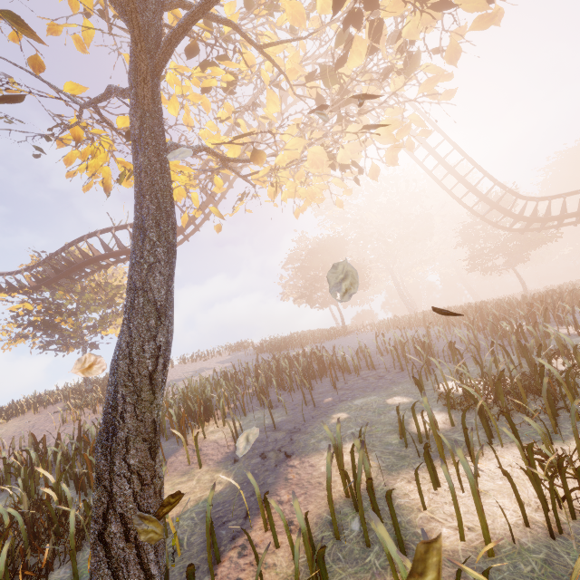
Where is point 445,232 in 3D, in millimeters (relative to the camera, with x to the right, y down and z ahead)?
(26479, -9804, 49406)

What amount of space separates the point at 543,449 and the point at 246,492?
4416 millimetres

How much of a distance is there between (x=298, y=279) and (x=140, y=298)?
4714 cm

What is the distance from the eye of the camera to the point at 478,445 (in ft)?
15.5

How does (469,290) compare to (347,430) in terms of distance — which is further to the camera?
(469,290)

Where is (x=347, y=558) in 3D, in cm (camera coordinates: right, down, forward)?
(63, 296, 320)

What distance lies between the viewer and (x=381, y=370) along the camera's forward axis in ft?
35.4

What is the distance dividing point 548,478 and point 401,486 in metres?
1.77

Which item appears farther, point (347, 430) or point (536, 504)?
point (347, 430)

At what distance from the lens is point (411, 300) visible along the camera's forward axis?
4828cm

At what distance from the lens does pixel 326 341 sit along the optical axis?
2934 centimetres

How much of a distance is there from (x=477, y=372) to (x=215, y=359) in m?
29.2

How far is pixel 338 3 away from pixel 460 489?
6476mm

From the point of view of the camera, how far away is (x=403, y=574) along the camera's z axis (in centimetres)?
212

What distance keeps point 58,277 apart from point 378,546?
22190 millimetres

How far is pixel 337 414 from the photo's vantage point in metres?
7.62

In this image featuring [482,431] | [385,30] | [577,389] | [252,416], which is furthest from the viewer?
[252,416]

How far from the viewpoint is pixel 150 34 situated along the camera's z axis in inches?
120

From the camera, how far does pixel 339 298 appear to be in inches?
82.4

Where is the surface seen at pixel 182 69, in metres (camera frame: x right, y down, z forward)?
(-2.15, -4.41, 5.80)

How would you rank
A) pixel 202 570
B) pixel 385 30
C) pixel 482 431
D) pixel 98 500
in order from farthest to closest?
pixel 482 431 > pixel 385 30 > pixel 202 570 > pixel 98 500

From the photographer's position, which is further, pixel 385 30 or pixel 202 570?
pixel 385 30

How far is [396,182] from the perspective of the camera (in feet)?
133
